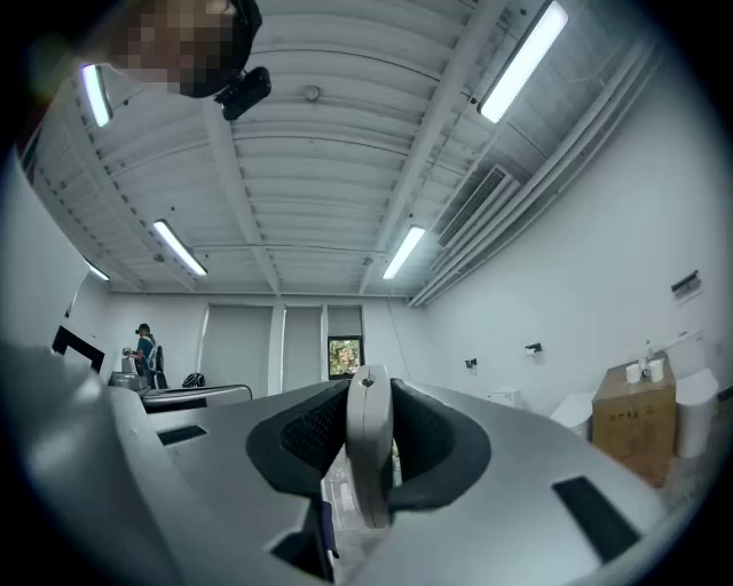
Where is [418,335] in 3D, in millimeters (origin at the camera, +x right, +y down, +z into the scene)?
(1235, 1053, 4334)

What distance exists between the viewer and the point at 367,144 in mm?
1455

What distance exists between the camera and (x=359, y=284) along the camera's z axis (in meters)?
4.126

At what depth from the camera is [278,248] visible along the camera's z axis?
273.3 cm

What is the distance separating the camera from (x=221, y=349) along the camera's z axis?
3.183 meters

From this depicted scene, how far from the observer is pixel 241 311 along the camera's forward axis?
11.963 feet

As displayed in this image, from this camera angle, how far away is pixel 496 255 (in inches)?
98.48

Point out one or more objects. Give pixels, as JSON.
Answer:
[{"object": "remote control", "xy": [368, 458]}]

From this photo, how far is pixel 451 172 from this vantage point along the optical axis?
5.704ft

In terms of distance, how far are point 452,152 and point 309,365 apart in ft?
14.661

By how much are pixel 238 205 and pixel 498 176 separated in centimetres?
309.4

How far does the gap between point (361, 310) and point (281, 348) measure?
2.094 metres

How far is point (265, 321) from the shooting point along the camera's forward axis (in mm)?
3717

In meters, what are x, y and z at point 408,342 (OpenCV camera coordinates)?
(0.940, 1.195, 4.216)

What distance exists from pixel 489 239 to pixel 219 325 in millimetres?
5779

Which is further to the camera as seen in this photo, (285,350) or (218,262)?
(285,350)

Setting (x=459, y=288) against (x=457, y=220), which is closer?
(x=457, y=220)

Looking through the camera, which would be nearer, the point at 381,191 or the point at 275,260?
the point at 381,191
